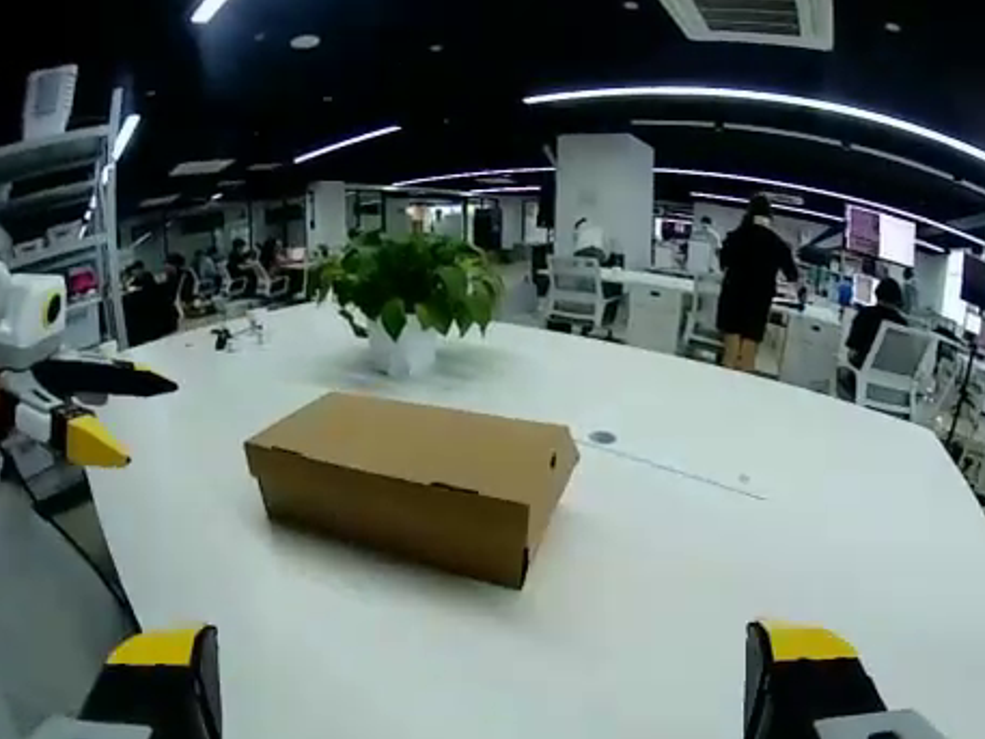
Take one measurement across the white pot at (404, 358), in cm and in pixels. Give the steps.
Actual size ~ 13.3 cm
Opposite edges: (372, 352), (436, 341)
Apparent size = sqrt((436 - 372)**2 + (352 - 341)**2) = 65 px
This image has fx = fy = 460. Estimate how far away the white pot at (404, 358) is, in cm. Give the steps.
Depth = focal length * actual size / apparent size = 460 * 13.3 / 65 = 94.1 cm
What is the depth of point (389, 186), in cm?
551.3
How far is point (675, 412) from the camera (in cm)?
73.6
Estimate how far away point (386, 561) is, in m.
0.404
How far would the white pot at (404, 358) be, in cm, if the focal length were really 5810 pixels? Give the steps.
Depth = focal length * actual size / apparent size = 5810 * 13.3 / 65 = 1188.8 cm
